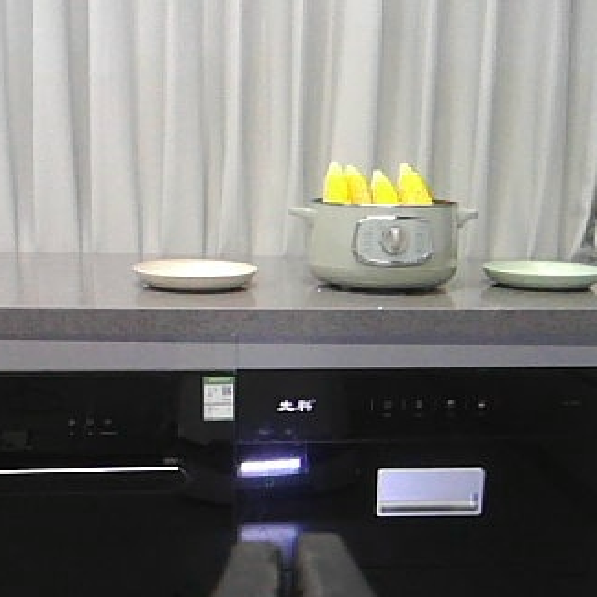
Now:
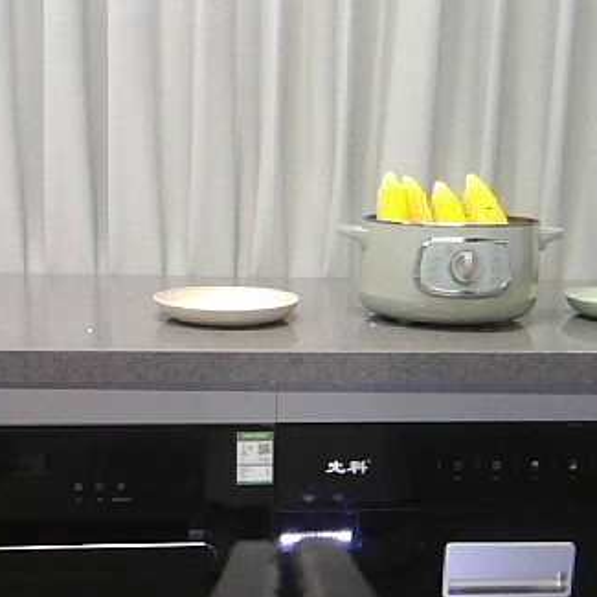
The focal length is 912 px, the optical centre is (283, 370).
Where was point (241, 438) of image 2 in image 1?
[207, 381]
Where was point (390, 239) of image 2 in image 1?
[332, 218]
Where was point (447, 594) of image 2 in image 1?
[379, 512]
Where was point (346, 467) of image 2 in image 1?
[294, 406]
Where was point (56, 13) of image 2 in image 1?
[44, 22]
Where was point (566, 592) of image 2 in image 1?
[478, 510]
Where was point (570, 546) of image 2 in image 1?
[480, 471]
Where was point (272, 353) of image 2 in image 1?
[233, 310]
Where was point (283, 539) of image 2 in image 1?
[243, 467]
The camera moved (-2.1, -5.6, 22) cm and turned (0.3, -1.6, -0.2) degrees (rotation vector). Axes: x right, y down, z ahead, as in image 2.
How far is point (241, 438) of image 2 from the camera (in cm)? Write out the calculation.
Match in image 1: (207, 381)
Lens distortion: small
Without the rotation = (207, 381) rotated by (-0.3, 1.6, 0.2) degrees = (233, 386)
Disparity in y = 386 - 438 = -52 px
Pixels from centre = 386 - 370 = 16 px
Depth = (focal length * move down - pixels from centre * move ahead) / disparity = (912 * (-5.6) - 16 * 22) / (-52) = (-5107.2 - 352) / (-52) = -5459.2 / (-52) = 105.0 cm
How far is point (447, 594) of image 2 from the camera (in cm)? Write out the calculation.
Match in image 1: (379, 512)
Lens distortion: small
Without the rotation = (379, 512) rotated by (-0.3, 1.6, 0.2) degrees = (404, 518)
Disparity in y = 518 - 594 = -76 px
Pixels from centre = 518 - 370 = 148 px
Depth = (focal length * move down - pixels from centre * move ahead) / disparity = (912 * (-5.6) - 148 * 22) / (-76) = (-5107.2 - 3256) / (-76) = -8363.2 / (-76) = 110.0 cm
